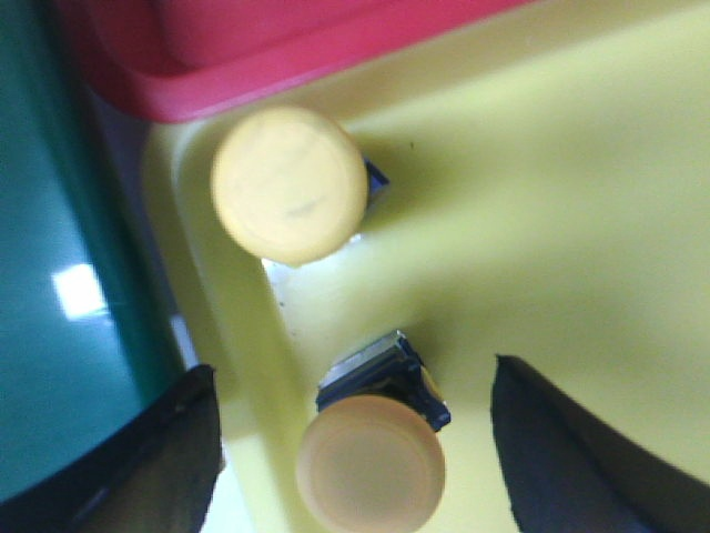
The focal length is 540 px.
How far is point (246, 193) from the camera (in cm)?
13.2
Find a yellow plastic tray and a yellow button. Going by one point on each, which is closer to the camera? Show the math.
Yellow plastic tray: pixel (538, 136), depth ≈ 19.9 cm
Yellow button: pixel (290, 174), depth ≈ 13.1 cm
Depths: 13.1 < 19.9
Answer: yellow button
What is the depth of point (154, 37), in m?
0.200
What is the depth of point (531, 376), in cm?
10.3
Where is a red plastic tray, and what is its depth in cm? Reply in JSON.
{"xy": [169, 60], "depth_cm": 20.0}
